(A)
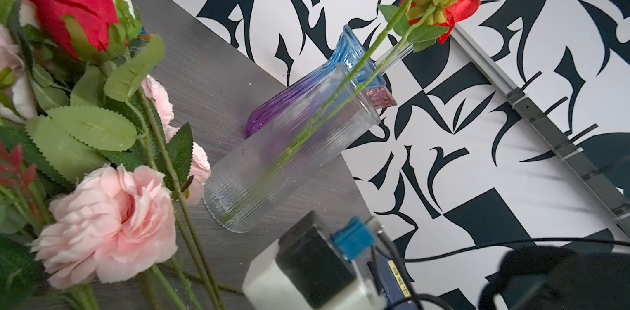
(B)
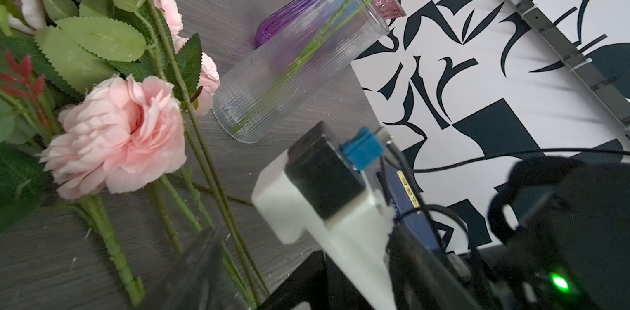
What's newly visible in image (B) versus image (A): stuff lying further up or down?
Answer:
down
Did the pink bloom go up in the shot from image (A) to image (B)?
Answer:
yes
